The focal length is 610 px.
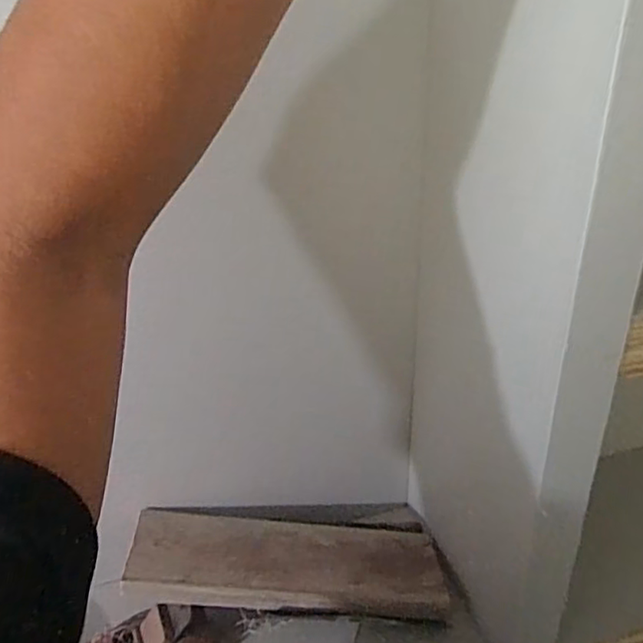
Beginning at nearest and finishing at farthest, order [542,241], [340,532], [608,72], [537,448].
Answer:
1. [608,72]
2. [542,241]
3. [537,448]
4. [340,532]

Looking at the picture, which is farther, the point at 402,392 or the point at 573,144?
the point at 402,392

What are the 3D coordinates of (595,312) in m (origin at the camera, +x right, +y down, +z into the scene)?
(0.138, -0.004, 0.306)

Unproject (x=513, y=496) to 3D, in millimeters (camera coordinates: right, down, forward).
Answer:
(123, 111, 388)

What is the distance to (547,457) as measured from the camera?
0.340 meters

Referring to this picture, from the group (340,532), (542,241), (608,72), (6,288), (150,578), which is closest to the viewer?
(6,288)

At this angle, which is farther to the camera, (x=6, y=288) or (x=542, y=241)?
(x=542, y=241)

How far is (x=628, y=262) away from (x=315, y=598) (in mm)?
316

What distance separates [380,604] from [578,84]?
1.215 ft

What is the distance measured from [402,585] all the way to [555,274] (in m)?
0.282

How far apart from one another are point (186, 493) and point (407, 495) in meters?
0.207

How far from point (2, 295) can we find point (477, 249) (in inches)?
10.60

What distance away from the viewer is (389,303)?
1.583ft

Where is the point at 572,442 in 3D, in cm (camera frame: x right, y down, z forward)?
(14.0, 6.7, 33.8)

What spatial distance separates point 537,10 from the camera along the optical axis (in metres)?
0.289

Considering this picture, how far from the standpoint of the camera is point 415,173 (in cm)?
43.6

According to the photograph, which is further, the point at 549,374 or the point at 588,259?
the point at 549,374

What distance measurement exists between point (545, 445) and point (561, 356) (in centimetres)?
5.7

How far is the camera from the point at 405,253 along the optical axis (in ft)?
1.518

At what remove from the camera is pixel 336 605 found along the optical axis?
1.465 feet

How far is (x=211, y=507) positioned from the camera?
50.8 centimetres

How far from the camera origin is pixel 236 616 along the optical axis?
0.469 m

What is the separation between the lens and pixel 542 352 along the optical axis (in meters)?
0.326
